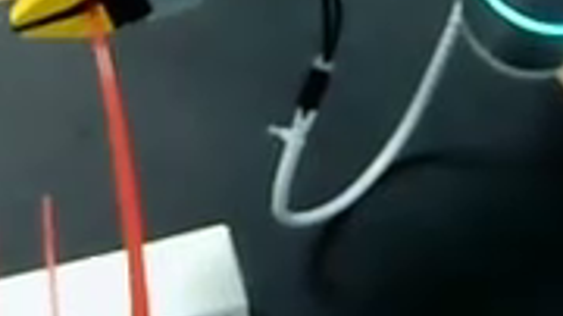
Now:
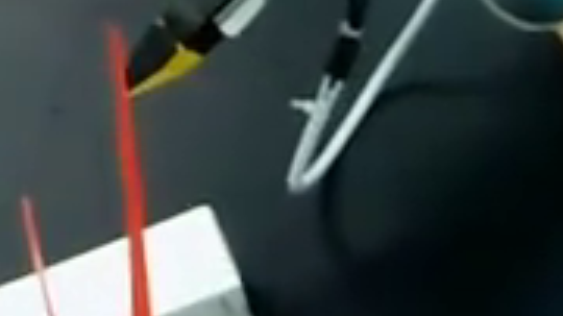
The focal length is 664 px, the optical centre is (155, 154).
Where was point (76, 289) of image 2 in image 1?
[79, 291]
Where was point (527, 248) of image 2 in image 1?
[531, 313]
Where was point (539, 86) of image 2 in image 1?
[554, 160]
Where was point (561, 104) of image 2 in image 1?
out of view
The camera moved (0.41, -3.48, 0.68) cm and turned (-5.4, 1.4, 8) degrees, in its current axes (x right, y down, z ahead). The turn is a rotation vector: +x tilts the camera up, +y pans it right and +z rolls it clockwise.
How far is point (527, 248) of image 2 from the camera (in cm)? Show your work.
Match in image 1: (531, 313)
Lens distortion: too large to triangulate
Depth by eye ≈ 47.5 cm
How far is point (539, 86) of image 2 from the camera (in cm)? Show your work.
Match in image 1: (554, 160)
Lens distortion: too large to triangulate
Depth by eye ≈ 54.2 cm
